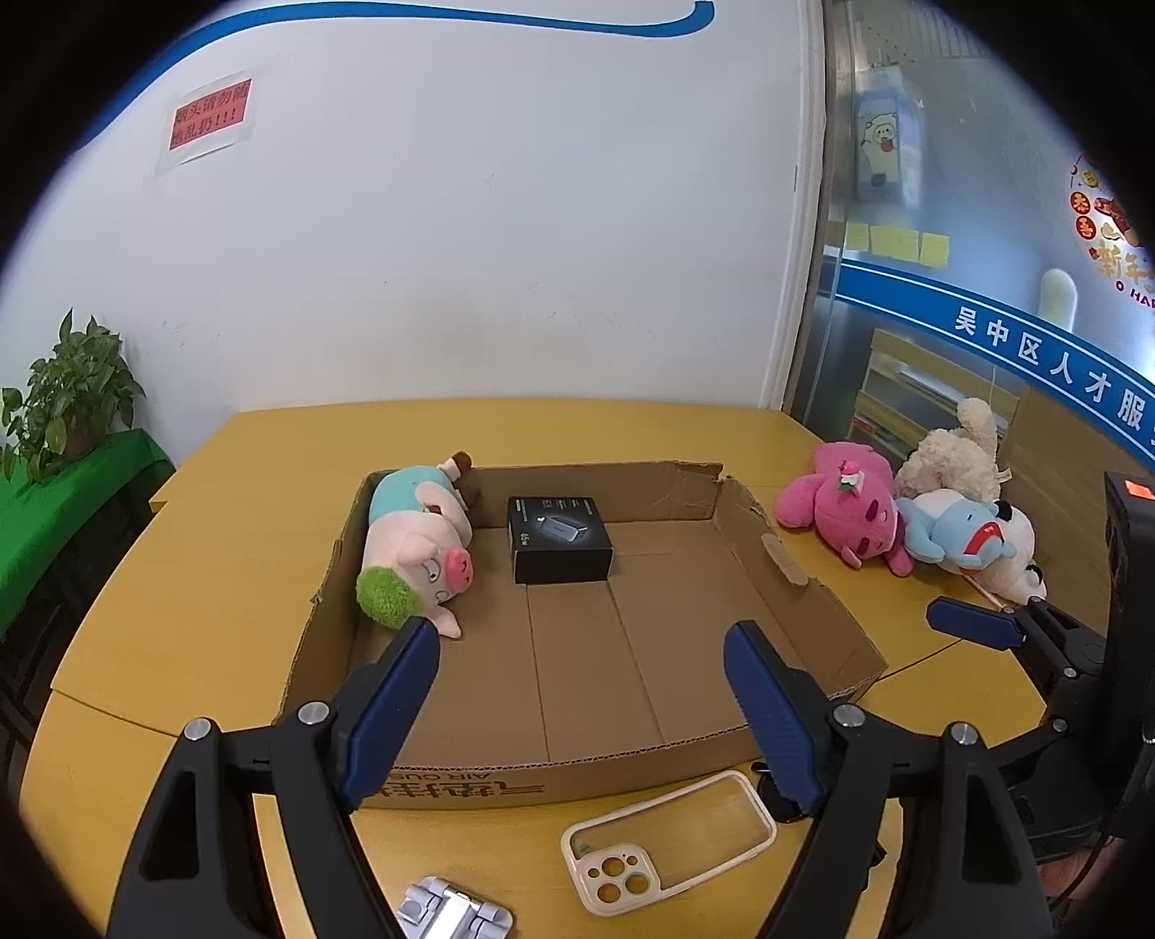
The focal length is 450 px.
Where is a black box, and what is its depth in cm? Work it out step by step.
Location: (559, 539)
Edges: (510, 541), (609, 537)
Apparent span = √((609 - 510)² + (541 - 537)²) = 99 px
Actual span ≈ 10.1 cm
Depth = focal length · actual span / apparent span = 450 · 10.1 / 99 = 45.9 cm
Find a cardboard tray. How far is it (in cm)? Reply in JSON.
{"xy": [751, 521], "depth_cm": 49.1}
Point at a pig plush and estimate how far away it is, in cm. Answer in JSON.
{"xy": [415, 550], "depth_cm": 33.4}
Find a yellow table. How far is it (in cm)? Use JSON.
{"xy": [216, 577], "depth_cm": 38.2}
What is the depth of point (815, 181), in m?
0.757
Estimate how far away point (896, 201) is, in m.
0.625
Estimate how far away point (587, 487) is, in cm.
52.9
